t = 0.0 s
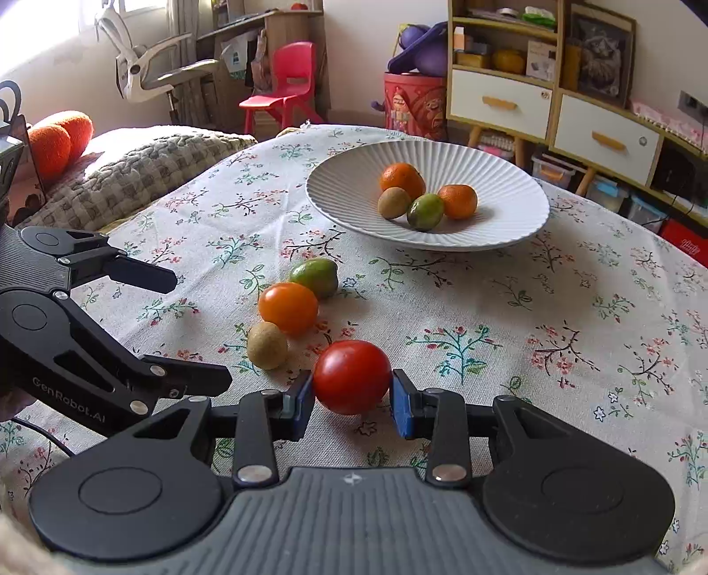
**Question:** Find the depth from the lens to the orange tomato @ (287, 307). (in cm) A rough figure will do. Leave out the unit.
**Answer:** 19

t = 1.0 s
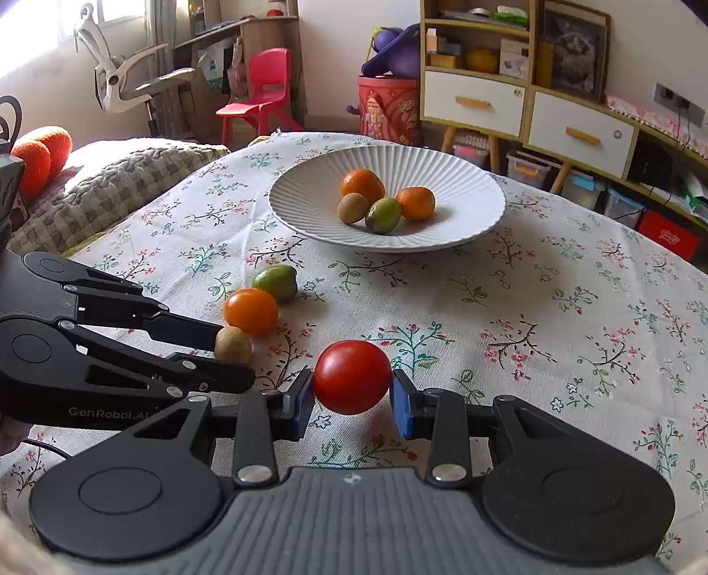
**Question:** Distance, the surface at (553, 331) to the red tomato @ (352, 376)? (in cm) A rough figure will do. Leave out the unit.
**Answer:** 16

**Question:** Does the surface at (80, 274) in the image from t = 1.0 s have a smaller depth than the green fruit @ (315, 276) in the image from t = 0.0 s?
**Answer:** yes

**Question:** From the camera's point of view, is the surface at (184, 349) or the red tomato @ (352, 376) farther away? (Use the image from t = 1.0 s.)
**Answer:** surface at (184, 349)

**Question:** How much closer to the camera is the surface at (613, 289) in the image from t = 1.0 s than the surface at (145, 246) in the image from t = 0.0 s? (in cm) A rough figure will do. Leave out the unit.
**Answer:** 5

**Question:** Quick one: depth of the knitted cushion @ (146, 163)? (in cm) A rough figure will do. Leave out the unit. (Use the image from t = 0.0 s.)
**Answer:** 37

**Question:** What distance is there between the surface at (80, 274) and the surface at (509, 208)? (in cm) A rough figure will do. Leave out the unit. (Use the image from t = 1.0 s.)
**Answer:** 38

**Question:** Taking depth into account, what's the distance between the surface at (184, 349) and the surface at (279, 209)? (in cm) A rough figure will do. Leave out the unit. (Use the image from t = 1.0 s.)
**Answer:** 13

